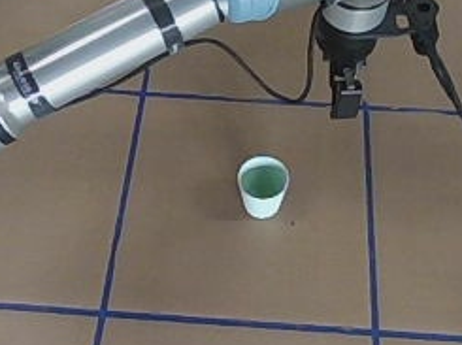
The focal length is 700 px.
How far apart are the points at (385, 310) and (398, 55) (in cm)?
49.4
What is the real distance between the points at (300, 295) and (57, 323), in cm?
35.9
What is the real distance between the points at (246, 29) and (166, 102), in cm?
22.6
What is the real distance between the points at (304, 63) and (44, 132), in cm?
48.5
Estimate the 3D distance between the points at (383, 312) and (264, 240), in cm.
20.6
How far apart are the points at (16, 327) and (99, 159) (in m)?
0.30
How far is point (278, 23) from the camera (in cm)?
135.1
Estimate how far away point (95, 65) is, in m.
0.76
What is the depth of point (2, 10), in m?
1.37
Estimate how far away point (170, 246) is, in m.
1.08
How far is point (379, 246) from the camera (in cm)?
108.7
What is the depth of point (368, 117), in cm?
122.5
